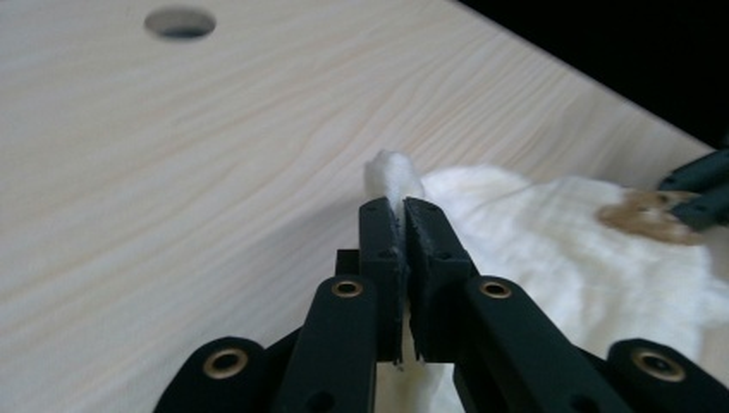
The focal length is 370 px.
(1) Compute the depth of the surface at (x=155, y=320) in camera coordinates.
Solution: 152 mm
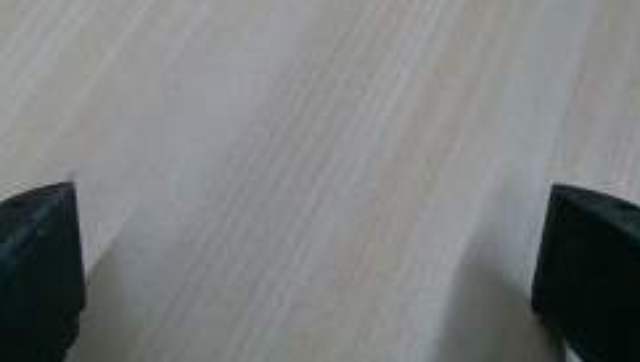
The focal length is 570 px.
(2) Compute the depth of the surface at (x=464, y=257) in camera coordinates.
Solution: 109 mm
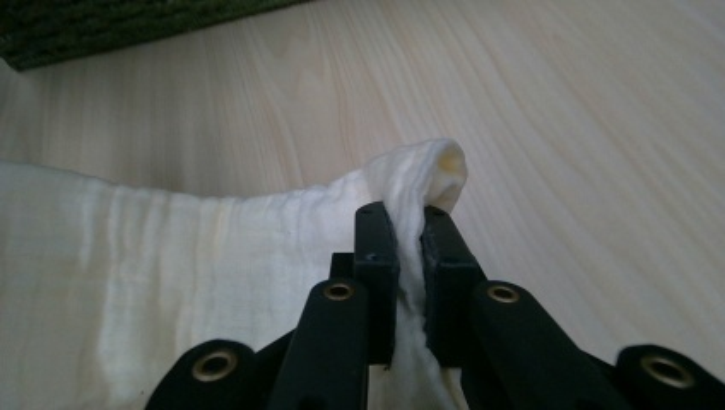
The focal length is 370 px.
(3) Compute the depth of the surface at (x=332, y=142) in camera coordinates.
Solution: 215 mm
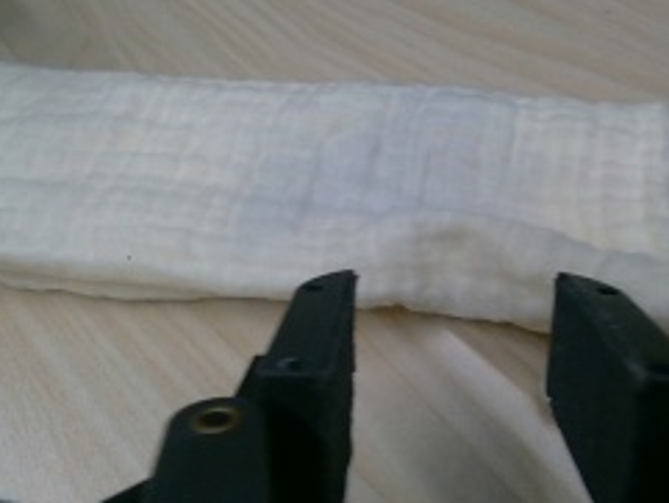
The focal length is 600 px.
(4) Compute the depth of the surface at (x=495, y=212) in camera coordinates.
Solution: 155 mm
